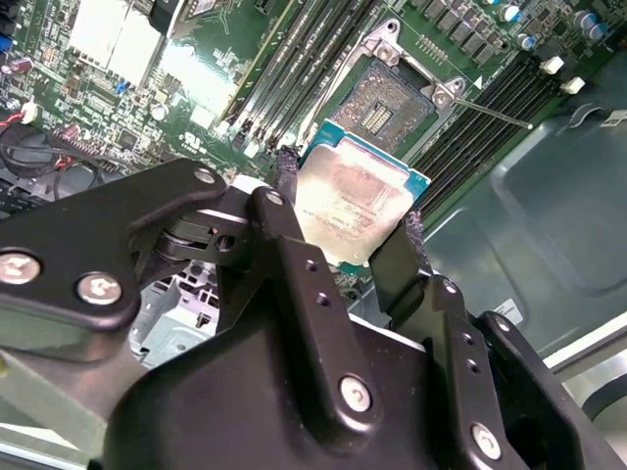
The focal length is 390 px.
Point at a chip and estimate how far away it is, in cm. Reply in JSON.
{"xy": [364, 187], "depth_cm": 13.8}
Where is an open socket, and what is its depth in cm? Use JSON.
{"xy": [394, 103], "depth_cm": 24.9}
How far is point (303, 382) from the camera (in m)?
0.064
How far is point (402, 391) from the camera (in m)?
0.077
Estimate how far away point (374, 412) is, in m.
0.061
